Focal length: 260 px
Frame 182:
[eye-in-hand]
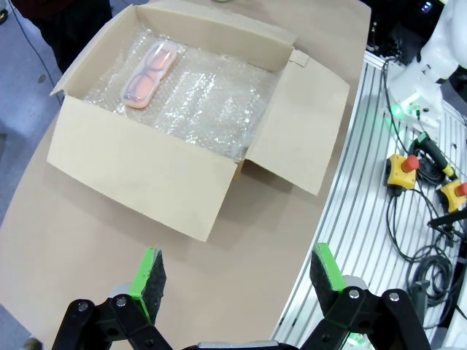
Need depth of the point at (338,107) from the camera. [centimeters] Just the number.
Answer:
42.8
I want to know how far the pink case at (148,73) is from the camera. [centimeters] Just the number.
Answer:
49.8
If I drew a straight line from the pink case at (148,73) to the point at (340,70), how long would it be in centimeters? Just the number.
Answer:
43.1
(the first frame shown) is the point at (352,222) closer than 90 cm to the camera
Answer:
Yes
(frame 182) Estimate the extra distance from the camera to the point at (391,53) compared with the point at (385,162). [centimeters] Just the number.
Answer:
102.2
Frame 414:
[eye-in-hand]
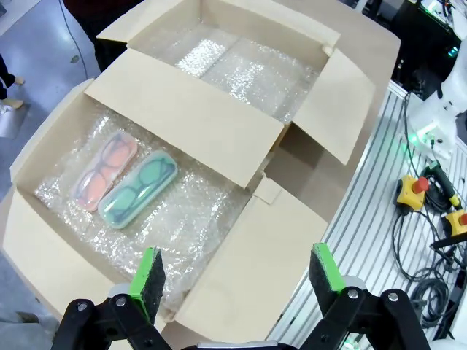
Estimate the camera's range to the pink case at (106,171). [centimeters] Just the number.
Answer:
46.2
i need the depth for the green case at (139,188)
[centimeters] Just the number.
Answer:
43.2
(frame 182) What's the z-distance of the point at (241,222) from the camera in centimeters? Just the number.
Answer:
44.4
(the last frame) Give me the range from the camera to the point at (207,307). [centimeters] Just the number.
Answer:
31.1
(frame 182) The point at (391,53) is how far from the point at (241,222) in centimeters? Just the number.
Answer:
206.4
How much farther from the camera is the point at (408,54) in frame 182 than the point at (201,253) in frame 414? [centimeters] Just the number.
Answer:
128.7
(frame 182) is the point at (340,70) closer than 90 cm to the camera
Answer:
Yes
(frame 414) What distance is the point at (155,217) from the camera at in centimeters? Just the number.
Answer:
44.3
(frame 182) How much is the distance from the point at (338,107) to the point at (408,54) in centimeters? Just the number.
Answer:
205.4
